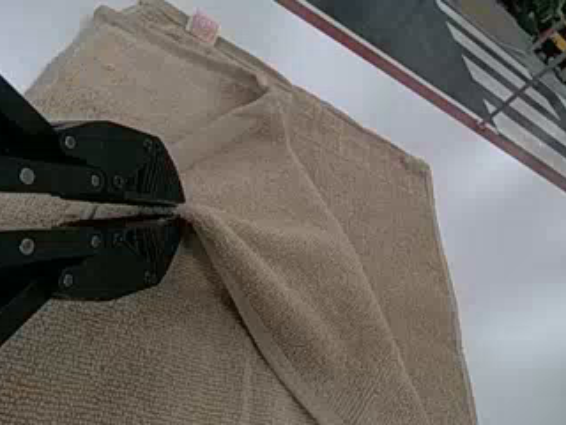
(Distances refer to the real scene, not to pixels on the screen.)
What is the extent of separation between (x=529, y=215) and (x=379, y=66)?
2.593m

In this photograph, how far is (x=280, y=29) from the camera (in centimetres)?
43.7

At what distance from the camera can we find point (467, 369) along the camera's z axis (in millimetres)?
287

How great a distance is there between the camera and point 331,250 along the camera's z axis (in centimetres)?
26.1

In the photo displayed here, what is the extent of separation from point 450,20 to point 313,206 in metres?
6.015

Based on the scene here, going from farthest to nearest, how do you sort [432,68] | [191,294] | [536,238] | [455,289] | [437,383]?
1. [432,68]
2. [536,238]
3. [455,289]
4. [437,383]
5. [191,294]

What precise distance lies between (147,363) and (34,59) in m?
0.201

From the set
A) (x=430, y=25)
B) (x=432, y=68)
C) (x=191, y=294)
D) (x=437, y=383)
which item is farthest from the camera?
(x=430, y=25)

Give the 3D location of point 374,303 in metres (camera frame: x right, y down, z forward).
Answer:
(0.063, 0.063, 0.260)

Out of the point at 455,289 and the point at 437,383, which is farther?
the point at 455,289

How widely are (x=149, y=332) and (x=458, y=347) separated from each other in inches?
9.15

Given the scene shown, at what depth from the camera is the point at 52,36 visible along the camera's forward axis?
26.7 centimetres

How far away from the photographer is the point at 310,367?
0.218m

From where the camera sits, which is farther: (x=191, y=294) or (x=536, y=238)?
(x=536, y=238)

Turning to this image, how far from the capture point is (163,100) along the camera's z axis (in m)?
0.281

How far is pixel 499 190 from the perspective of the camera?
50.8 centimetres

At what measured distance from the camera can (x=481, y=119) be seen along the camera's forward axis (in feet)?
11.136

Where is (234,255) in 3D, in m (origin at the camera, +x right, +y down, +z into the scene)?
(-0.027, 0.024, 0.219)

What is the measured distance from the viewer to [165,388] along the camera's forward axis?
184 millimetres

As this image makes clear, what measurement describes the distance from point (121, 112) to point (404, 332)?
0.812ft

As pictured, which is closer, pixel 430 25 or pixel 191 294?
pixel 191 294

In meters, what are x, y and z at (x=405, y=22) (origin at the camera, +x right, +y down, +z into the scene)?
(1.302, -2.016, 3.934)

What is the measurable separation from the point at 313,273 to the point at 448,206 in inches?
9.26
